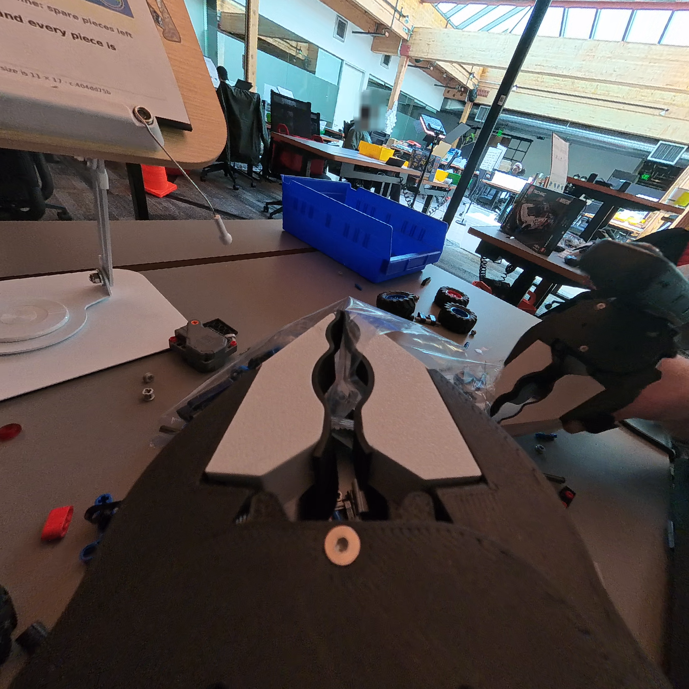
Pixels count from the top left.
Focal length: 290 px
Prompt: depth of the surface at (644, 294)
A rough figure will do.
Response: 18 centimeters

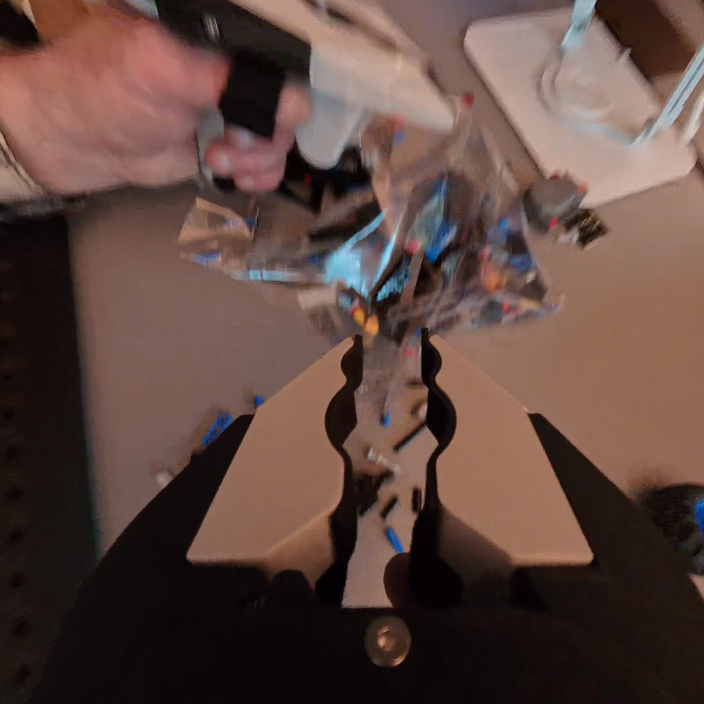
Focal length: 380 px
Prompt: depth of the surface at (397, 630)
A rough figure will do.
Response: 5 centimeters

